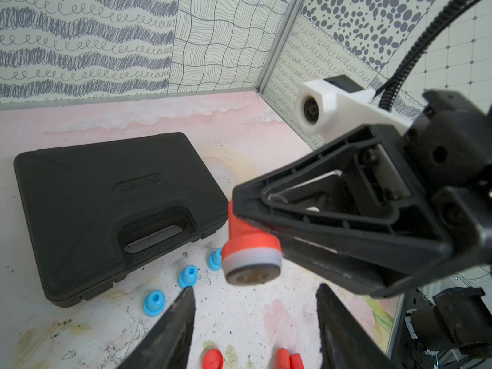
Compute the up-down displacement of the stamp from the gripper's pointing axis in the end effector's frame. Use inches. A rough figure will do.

Looks like 1 inch up.

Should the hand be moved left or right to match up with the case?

My answer: left.

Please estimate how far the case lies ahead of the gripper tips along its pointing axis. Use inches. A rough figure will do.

6 inches in the pointing direction.

